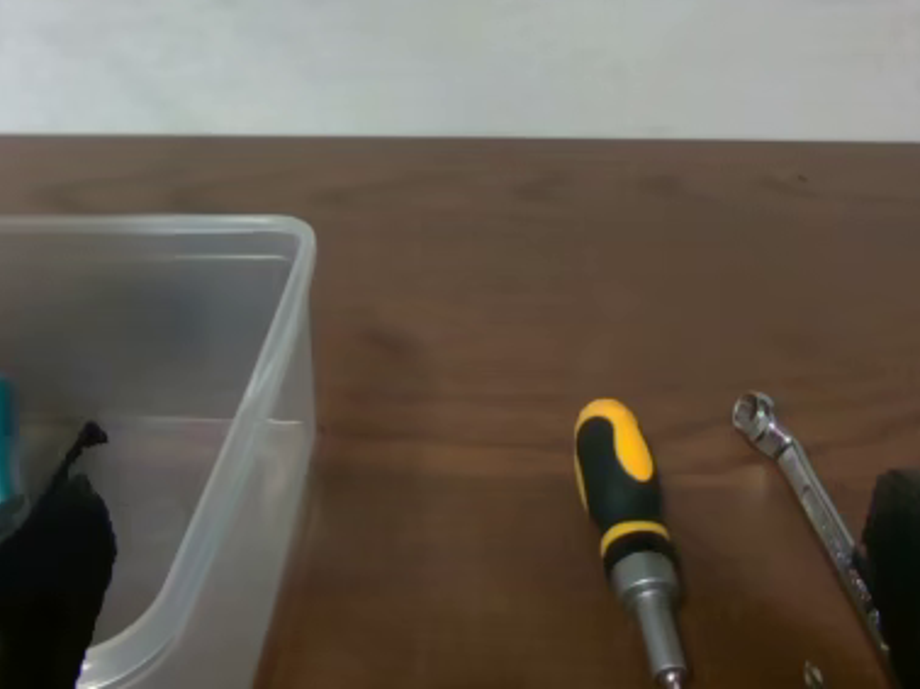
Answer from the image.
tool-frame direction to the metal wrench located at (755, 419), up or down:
Down.
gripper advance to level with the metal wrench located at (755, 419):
20.7 centimeters.
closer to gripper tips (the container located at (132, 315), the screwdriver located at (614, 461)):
The screwdriver.
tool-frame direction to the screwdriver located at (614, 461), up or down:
Down.
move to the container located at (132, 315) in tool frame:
13.9 centimeters to the left, 8.3 centimeters down and 20.0 centimeters forward.
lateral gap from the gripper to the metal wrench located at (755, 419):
11.7 centimeters to the right.
